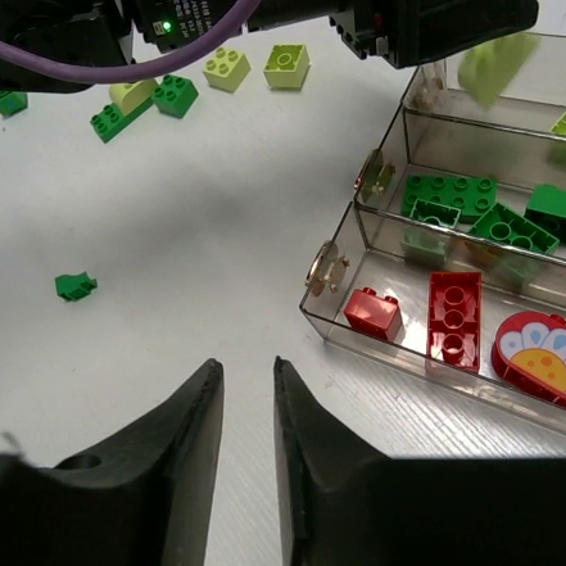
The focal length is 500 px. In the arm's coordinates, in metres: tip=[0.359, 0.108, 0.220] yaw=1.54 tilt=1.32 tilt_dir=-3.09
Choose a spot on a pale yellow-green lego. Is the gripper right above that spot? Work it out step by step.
Pale yellow-green lego: pixel (227, 67)
Where the gripper would land: (350, 463)
Error right in the image ≈ -0.090 m
Error up in the image ≈ 0.356 m
Image right, in the arm's axes = (cos(yaw), sin(yaw)) = (cos(1.54), sin(1.54)) = (0.031, 1.000)
Image up, in the arm's axes = (-sin(yaw), cos(yaw)) = (-1.000, 0.031)
Move = error right × image right + error up × image up = -0.090 × (0.031, 1.000) + 0.356 × (-1.000, 0.031) = (-0.359, -0.079) m
Goal = tip + move = (0.359, 0.108) + (-0.359, -0.079) = (0.000, 0.029) m
Length of the move = √((-0.359)² + (-0.079)²) = 0.368 m
Lined up (within 0.02 m)? 0.368 ≥ 0.02, so no
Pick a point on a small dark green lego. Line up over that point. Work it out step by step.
Small dark green lego: pixel (173, 96)
Where the gripper would land: (350, 463)
Error right in the image ≈ -0.145 m
Error up in the image ≈ 0.339 m
Image right, in the arm's axes = (cos(yaw), sin(yaw)) = (cos(1.54), sin(1.54)) = (0.031, 1.000)
Image up, in the arm's axes = (-sin(yaw), cos(yaw)) = (-1.000, 0.031)
Move = error right × image right + error up × image up = -0.145 × (0.031, 1.000) + 0.339 × (-1.000, 0.031) = (-0.343, -0.134) m
Goal = tip + move = (0.359, 0.108) + (-0.343, -0.134) = (0.016, -0.026) m
Length of the move = √((-0.343)² + (-0.134)²) = 0.368 m
Already lined up (within 0.02 m)? 0.368 ≥ 0.02, so no
